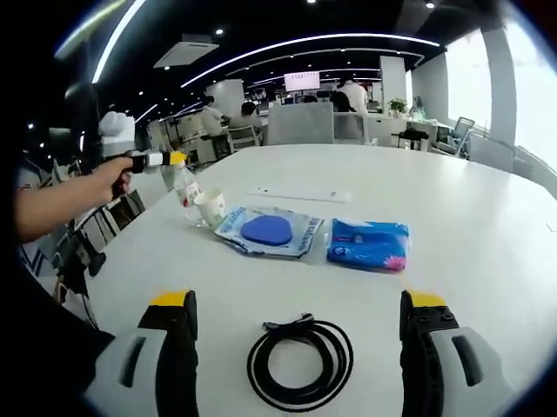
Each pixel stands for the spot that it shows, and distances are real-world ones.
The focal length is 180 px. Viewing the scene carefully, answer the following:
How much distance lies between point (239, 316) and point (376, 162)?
0.698 meters

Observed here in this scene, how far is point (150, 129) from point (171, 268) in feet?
19.786

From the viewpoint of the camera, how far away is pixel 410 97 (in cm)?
363.7

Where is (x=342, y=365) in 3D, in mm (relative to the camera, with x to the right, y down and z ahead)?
(53, 178, 152)

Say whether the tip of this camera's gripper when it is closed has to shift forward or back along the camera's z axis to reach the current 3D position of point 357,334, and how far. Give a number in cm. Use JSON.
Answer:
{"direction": "forward", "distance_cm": 5.8}

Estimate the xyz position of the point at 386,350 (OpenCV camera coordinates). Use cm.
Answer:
(11.2, 17.1, 15.7)

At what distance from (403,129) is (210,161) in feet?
13.598

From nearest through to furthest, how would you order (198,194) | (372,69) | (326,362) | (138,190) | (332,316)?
(326,362) → (332,316) → (198,194) → (138,190) → (372,69)

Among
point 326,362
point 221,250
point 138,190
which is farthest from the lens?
point 138,190

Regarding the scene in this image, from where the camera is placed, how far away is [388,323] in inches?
7.42

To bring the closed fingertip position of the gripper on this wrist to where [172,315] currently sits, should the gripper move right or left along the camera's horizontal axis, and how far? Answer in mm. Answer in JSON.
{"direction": "left", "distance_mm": 72}

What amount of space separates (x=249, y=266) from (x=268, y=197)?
0.803 feet

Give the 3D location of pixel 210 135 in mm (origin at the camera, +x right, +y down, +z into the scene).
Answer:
(-1656, -1463, 3066)

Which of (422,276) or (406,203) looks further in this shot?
(406,203)

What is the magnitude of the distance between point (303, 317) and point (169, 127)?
6.267 meters

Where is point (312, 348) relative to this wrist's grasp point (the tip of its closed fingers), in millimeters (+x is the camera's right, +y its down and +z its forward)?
(8, 113, 52)

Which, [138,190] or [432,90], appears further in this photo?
[432,90]

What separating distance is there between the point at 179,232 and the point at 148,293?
0.653 ft

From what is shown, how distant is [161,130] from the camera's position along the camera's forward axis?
13.610 feet

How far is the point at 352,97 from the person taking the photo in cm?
172.6

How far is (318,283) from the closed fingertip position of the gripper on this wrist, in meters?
0.149

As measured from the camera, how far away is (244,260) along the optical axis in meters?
0.322

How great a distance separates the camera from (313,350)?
0.177 metres

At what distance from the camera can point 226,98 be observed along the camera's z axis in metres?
4.486

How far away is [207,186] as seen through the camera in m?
0.667

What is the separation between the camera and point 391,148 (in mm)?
837

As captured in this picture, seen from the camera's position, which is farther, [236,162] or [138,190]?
[138,190]
